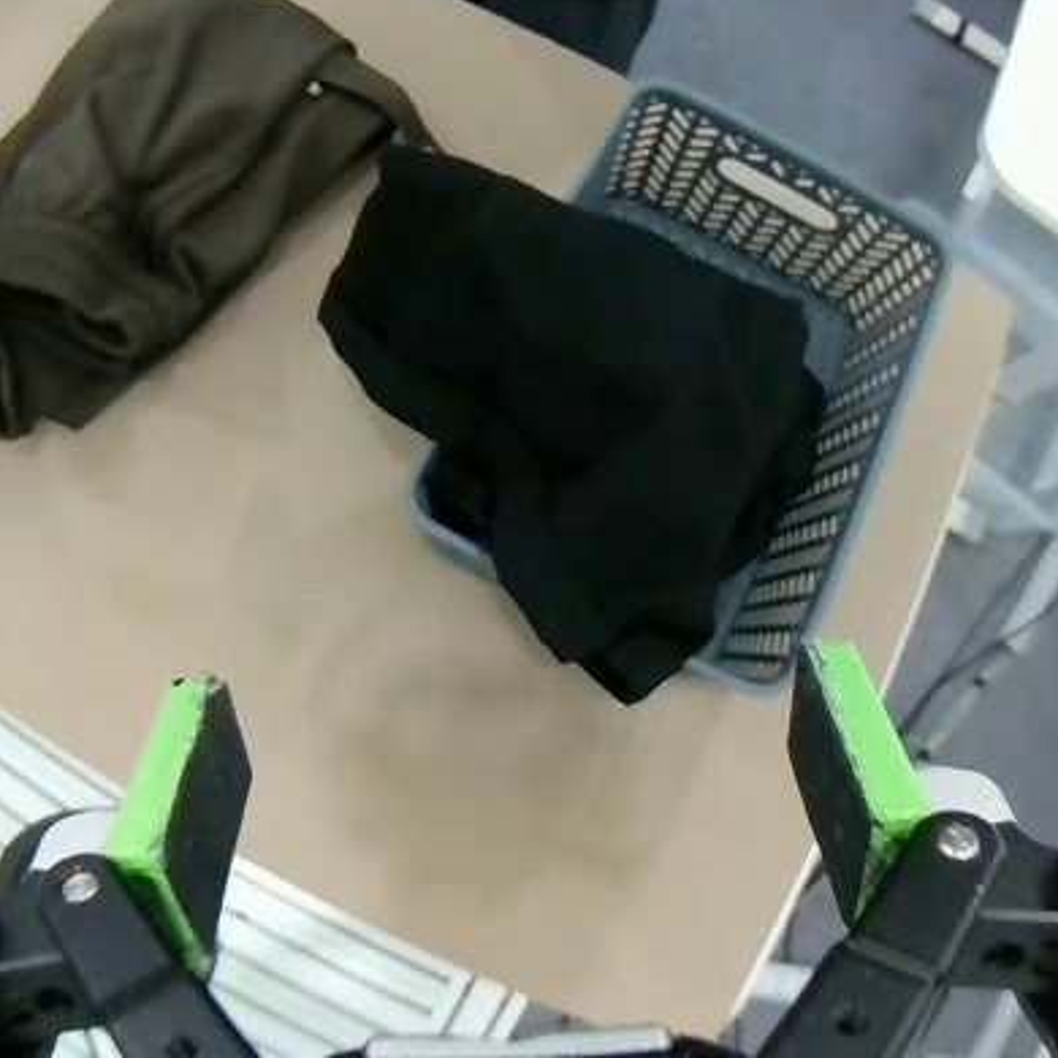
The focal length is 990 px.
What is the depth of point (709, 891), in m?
0.57
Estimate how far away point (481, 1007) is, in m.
0.65
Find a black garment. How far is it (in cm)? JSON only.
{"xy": [576, 410], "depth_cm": 44.3}
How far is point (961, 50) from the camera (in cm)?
192.1
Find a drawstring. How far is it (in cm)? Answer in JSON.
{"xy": [375, 99], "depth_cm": 59.7}
